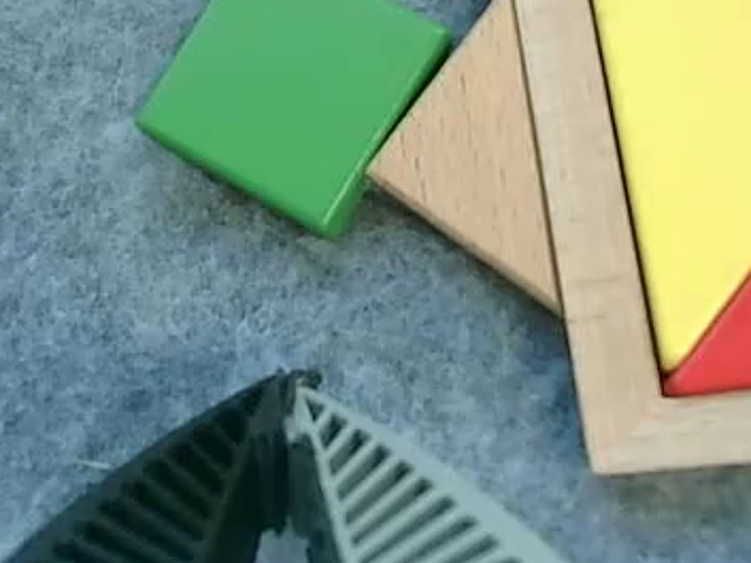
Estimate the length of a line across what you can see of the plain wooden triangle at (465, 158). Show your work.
Actual size ≈ 2.4 cm
Edge pixels: (368, 174), (534, 148)
Size in pixels = √((534 - 368)² + (174 - 148)²) = 168 px
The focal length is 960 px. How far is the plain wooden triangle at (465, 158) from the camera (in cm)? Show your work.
Depth = focal length × actual size / size in pixels = 960 × 2.4 / 168 = 13.7 cm
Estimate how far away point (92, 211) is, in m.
0.16
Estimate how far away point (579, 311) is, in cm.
13.0
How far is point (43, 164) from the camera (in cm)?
16.6
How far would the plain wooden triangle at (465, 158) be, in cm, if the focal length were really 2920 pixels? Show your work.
Depth = focal length × actual size / size in pixels = 2920 × 2.4 / 168 = 41.7 cm
